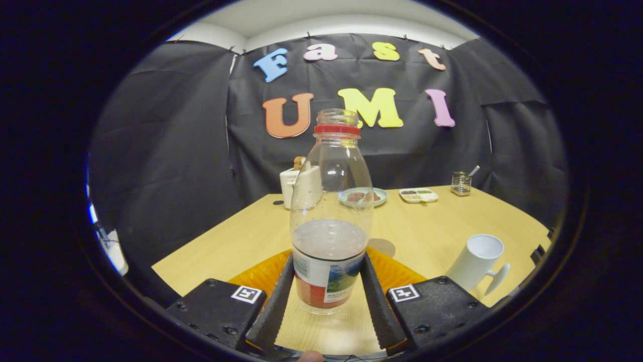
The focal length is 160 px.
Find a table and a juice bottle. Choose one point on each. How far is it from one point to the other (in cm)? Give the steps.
Table: pixel (427, 226), depth ≈ 36.5 cm
Juice bottle: pixel (329, 221), depth ≈ 9.9 cm
Offset across the image ≈ 28.0 cm
Depth offset = 36.5 - 9.9 = 26.6 cm
Total distance = sqrt(offset across the image^2 + depth offset^2) = sqrt(28.0^2 + 26.6^2) = 38.6 cm
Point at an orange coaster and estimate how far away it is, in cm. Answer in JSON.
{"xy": [256, 276], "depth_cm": 9.4}
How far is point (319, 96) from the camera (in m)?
0.823
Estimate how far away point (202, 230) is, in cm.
70.2
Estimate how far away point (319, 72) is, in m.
0.805
